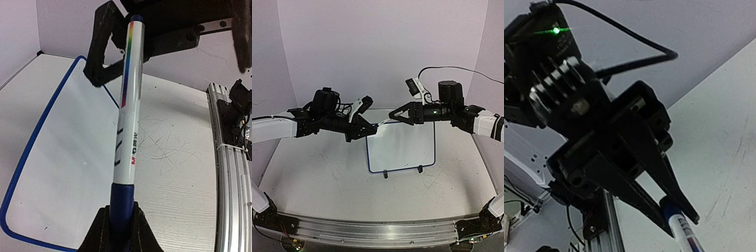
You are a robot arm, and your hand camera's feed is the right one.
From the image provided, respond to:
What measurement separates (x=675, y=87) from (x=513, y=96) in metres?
0.542

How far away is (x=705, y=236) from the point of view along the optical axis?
16.47 inches

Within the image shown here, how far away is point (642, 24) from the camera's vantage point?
0.644 m

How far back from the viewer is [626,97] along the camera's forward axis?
0.662ft

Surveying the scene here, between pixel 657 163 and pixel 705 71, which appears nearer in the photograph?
pixel 657 163

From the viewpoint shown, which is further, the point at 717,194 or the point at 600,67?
the point at 600,67

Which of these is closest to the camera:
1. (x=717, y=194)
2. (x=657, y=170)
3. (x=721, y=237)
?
(x=657, y=170)

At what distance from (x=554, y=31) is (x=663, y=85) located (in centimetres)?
55.8

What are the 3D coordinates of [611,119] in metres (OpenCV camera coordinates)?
(-0.013, -0.005, 0.195)

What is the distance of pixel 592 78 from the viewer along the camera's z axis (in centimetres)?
12.6

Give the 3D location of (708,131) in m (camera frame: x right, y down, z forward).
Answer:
(0.174, 0.013, 0.581)

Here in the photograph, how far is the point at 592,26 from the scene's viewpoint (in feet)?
2.049

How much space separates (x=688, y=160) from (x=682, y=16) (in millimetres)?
368

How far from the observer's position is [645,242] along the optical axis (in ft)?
1.619

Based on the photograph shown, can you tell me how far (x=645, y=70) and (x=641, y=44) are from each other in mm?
73

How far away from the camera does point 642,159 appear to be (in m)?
0.181

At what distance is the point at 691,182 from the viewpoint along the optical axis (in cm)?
52.0

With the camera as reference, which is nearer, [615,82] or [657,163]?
[657,163]

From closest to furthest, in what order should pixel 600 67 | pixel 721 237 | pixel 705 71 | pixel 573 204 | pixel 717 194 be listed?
pixel 721 237 → pixel 717 194 → pixel 573 204 → pixel 600 67 → pixel 705 71

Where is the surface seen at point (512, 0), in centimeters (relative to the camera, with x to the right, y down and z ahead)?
(-28.5, -29.3, 55.4)

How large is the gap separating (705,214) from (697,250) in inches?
14.60

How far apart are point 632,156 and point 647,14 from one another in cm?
53.8

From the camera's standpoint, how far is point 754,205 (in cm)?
39.3
